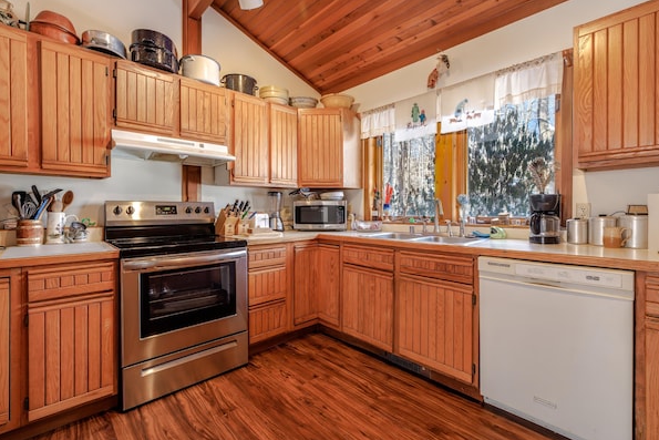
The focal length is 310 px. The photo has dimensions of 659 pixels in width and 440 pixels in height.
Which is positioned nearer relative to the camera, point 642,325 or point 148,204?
point 642,325

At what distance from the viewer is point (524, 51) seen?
2.29 meters

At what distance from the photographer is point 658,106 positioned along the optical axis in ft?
5.18

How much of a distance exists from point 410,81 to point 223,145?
189 cm

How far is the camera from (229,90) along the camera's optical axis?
110 inches

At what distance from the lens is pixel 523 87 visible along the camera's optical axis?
2269 millimetres

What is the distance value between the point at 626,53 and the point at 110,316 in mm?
3237

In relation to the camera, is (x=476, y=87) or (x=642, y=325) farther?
(x=476, y=87)

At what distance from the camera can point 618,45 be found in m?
1.69

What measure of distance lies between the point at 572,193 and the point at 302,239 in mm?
2052

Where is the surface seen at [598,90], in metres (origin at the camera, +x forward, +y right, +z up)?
(1.77, 1.53, 0.74)

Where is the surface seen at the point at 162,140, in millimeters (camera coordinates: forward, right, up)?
(2243, -1199, 573)

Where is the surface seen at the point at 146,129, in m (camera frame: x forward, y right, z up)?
(2.32, -1.36, 0.68)

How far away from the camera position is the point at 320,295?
9.71ft

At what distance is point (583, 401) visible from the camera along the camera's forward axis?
59.2 inches

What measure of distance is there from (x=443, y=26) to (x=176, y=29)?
2341mm

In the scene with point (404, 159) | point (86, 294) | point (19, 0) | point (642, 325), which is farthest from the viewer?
point (404, 159)

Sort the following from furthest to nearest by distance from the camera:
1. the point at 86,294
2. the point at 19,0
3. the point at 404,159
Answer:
the point at 404,159, the point at 19,0, the point at 86,294

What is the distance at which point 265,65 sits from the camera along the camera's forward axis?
136 inches

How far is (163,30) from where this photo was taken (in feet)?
9.02

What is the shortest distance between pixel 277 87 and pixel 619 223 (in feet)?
9.87

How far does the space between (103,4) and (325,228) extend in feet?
8.52

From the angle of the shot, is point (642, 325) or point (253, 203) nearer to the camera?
point (642, 325)
